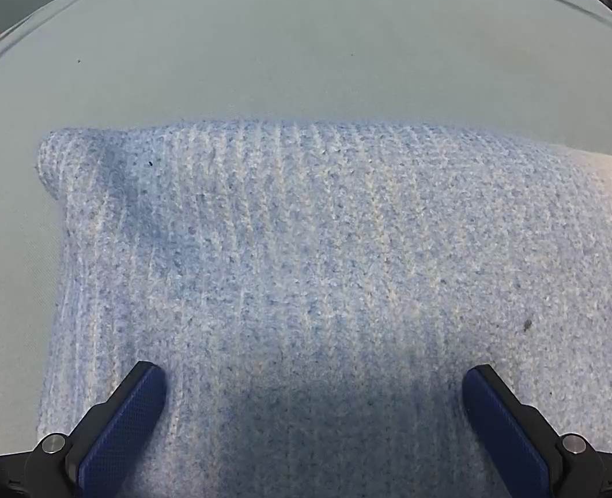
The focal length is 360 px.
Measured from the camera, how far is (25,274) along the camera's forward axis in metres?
0.188

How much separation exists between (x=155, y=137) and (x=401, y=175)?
0.439 ft

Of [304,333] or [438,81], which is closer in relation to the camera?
[304,333]

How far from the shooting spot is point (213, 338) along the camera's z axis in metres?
0.147

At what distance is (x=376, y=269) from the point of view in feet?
0.519

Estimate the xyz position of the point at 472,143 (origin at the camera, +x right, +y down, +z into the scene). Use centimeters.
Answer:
(9.4, -6.0, 17.8)

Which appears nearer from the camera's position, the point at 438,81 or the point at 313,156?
the point at 313,156

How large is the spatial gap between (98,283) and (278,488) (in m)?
0.125

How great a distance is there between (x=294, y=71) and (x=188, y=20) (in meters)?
0.154

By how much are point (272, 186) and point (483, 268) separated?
0.111 m

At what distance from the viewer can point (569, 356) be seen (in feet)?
0.465

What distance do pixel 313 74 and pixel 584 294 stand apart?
24.2 centimetres

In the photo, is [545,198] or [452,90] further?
[452,90]

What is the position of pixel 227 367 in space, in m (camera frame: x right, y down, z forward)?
(-0.034, 0.050, 0.142)

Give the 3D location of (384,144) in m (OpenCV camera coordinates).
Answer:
(0.040, -0.054, 0.175)

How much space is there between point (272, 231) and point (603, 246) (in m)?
0.196

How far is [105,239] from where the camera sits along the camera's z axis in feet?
0.495

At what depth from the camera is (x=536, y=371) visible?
0.463ft

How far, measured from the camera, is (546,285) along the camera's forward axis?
0.154 m

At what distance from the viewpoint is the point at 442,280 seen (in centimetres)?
15.6

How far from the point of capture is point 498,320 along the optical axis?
0.493 ft
